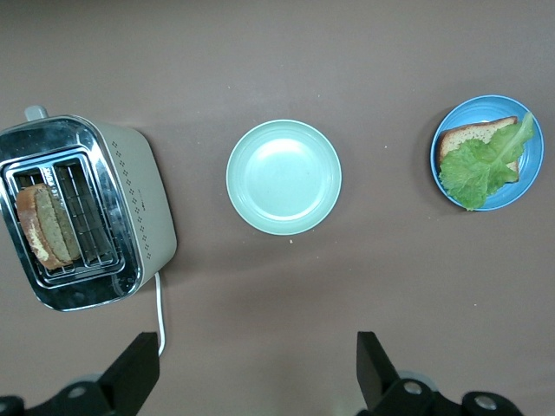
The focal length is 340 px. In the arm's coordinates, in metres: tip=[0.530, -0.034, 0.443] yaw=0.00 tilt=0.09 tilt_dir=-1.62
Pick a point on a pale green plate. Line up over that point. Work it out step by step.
Pale green plate: pixel (284, 177)
Where the gripper would land: (275, 203)
Gap right in the image ~ 0.015 m
Gap up in the image ~ 0.046 m
Image right, in the arm's axes = (cos(yaw), sin(yaw)) = (cos(0.00), sin(0.00)) = (1.000, 0.000)
Image up, in the arm's axes = (-sin(yaw), cos(yaw)) = (0.000, 1.000)
Move = gap right * image right + gap up * image up = 0.015 * (1.000, 0.000) + 0.046 * (0.000, 1.000) = (0.015, 0.046) m
Goal = tip + move = (0.530, -0.034) + (0.015, 0.046) = (0.545, 0.012) m
Length of the move = sqrt(0.015**2 + 0.046**2) = 0.048 m
Lined up before the move (within 0.02 m)? 0.048 >= 0.02, so no
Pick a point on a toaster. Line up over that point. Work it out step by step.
Toaster: pixel (147, 208)
Where the gripper would land: (275, 203)
Gap right in the image ~ -0.189 m
Gap up in the image ~ 0.011 m
Image right, in the arm's axes = (cos(yaw), sin(yaw)) = (cos(0.00), sin(0.00)) = (1.000, 0.000)
Image up, in the arm's axes = (-sin(yaw), cos(yaw)) = (0.000, 1.000)
Move = gap right * image right + gap up * image up = -0.189 * (1.000, 0.000) + 0.011 * (0.000, 1.000) = (-0.189, 0.011) m
Goal = tip + move = (0.530, -0.034) + (-0.189, 0.011) = (0.341, -0.023) m
Length of the move = sqrt((-0.189)**2 + 0.011**2) = 0.189 m
Lined up before the move (within 0.02 m)? 0.189 >= 0.02, so no
